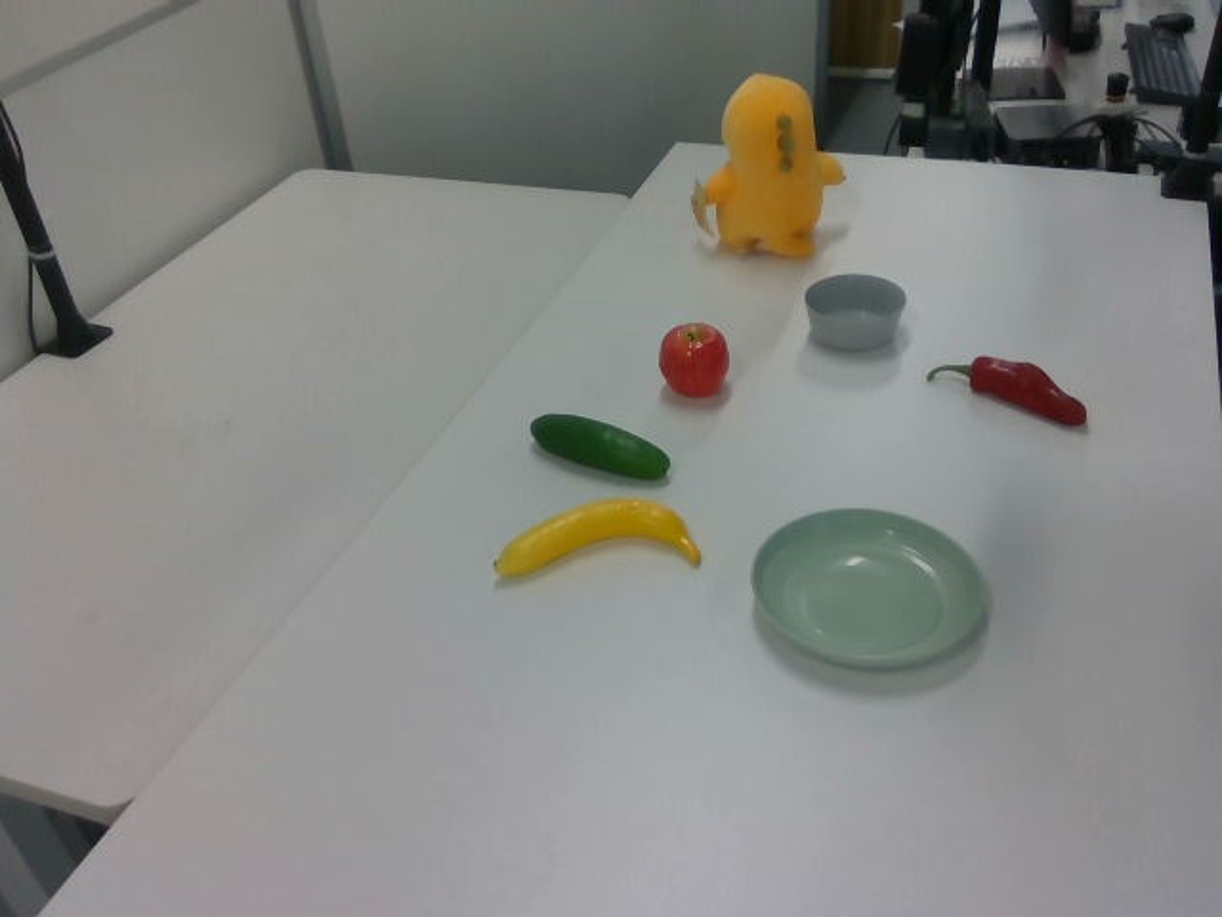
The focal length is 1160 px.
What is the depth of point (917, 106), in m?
0.925
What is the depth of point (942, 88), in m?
1.007
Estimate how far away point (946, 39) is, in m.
0.919
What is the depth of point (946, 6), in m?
0.903
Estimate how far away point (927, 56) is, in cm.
89.0
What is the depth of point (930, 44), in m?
0.885
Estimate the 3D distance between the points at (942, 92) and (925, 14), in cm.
11.1
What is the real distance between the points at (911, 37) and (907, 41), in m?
0.004
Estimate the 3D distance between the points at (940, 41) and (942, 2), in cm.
2.9
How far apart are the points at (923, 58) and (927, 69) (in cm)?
0.9
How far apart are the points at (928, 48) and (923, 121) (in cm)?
6.4
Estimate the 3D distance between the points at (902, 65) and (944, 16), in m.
0.052
